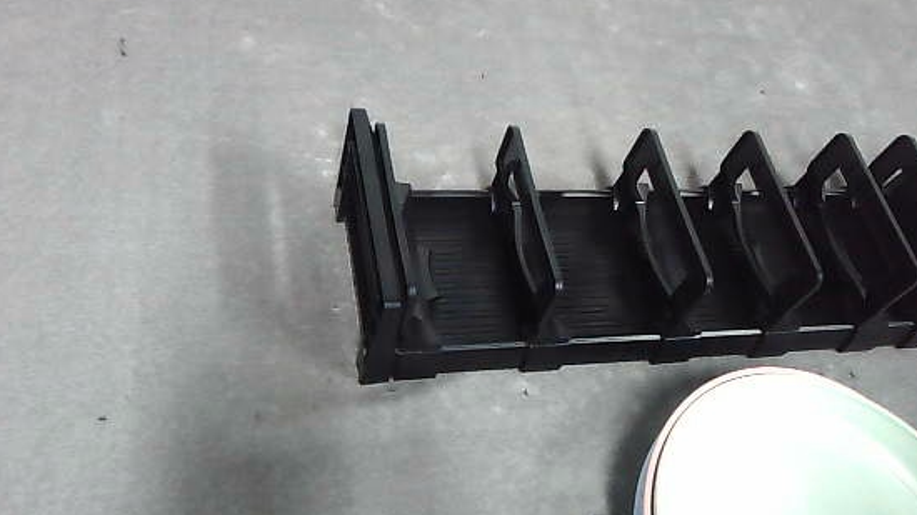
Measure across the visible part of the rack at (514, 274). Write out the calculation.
Real span ≈ 12.7 cm
Edge pixels: (638, 135), (638, 359)
Span in the image = 359 - 135 = 224 px
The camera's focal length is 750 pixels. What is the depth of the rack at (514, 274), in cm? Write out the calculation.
Distance = focal length * real span / span in the image = 750 * 12.7 / 224 = 42.5 cm
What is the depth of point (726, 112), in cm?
55.8
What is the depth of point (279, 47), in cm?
49.8
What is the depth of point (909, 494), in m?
0.41
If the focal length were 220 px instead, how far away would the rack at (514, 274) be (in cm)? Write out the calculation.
Distance = focal length * real span / span in the image = 220 * 12.7 / 224 = 12.5 cm
